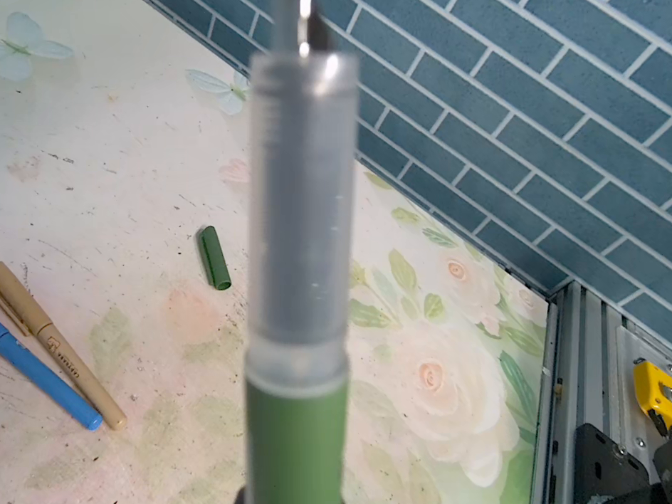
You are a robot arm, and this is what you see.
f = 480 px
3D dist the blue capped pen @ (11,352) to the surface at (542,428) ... 444 mm
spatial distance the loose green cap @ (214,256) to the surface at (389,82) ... 331 mm
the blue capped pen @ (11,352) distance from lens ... 280 mm
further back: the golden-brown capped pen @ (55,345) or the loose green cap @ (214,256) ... The loose green cap
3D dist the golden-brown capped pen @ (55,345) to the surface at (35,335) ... 16 mm
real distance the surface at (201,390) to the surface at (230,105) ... 322 mm
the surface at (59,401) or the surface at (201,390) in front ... The surface at (59,401)
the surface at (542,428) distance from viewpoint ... 475 mm
